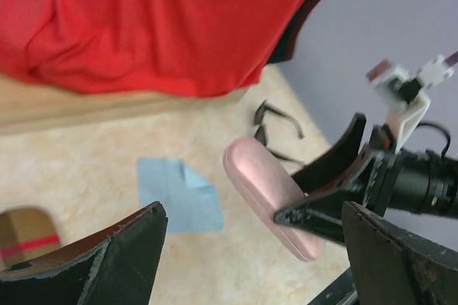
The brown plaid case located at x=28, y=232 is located 12.3 inches from the end effector's fingertips.
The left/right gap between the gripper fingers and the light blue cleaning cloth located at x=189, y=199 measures 4.3 inches to the left.
